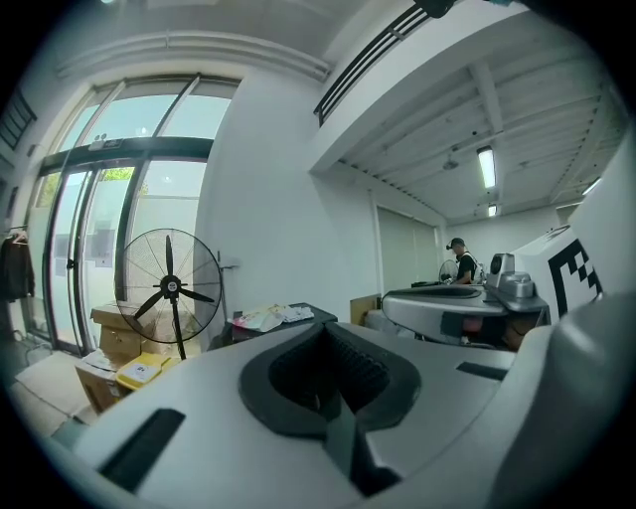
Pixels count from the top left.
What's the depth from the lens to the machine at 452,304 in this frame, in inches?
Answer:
3.6 inches
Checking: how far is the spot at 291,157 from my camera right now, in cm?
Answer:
159.8 centimeters
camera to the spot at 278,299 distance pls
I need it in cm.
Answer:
138.8 centimeters
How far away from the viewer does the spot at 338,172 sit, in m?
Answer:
1.904 meters
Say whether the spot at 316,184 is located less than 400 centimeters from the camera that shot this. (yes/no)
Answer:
yes
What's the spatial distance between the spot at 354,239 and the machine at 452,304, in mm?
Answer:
1941 millimeters
